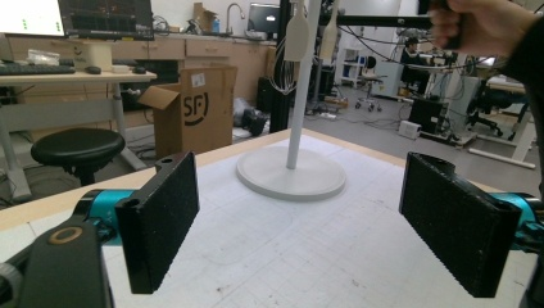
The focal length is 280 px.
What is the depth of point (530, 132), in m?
2.641
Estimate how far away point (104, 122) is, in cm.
194.3
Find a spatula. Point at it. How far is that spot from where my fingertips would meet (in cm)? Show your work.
Where the fingertips would meet: pixel (295, 171), depth ≈ 11.4 cm
Spatula: pixel (297, 35), depth ≈ 42.2 cm
Forward = object depth − fingertip depth = 42.2 − 11.4 = 30.8 cm
Right of the fingertips ≈ 2.8 cm
Down from the fingertips ≈ -18.7 cm
Straight-line distance = √(forward² + right² + down²) = √(30.8² + 2.8² + (-18.7)²) = 36.1 cm
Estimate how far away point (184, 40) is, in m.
2.742
